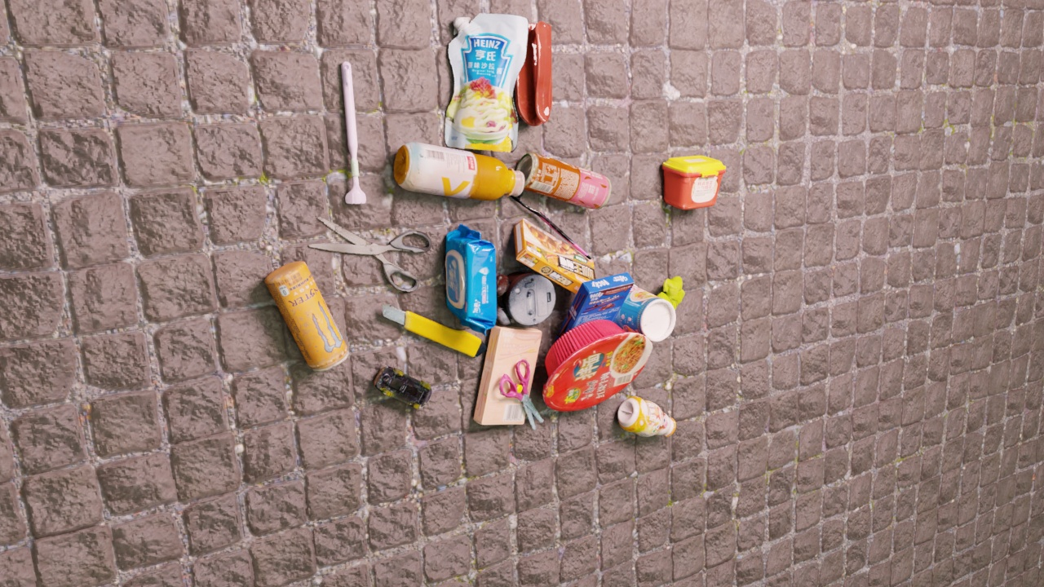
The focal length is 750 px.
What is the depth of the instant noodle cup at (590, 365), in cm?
120.3
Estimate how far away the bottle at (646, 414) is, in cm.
132.2
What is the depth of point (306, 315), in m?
0.98
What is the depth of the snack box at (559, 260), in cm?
117.0
